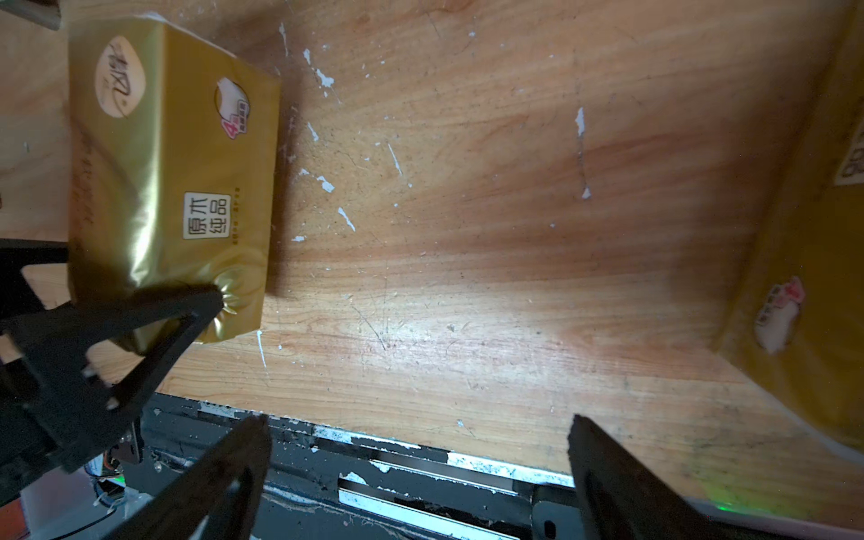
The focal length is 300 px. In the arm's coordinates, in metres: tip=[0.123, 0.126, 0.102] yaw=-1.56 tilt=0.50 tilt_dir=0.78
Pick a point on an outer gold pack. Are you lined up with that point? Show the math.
Outer gold pack: at (175, 109)
Going straight down, the gripper lands at: (480, 335)
Error right in the picture ≈ -0.139 m
Error up in the picture ≈ 0.114 m
Picture right, in the arm's axes = (cos(yaw), sin(yaw)) = (cos(-1.56), sin(-1.56)) = (0.011, -1.000)
Picture up, in the arm's axes = (-sin(yaw), cos(yaw)) = (1.000, 0.011)
Move = error right · picture right + error up · picture up = -0.139 · (0.011, -1.000) + 0.114 · (1.000, 0.011) = (0.112, 0.140) m
New position = tip + move = (0.123, 0.126) + (0.112, 0.140) = (0.235, 0.266) m
Distance to move = √(0.112² + 0.140²) = 0.179 m
Lined up (within 0.02 m)? 0.179 ≥ 0.02, so no
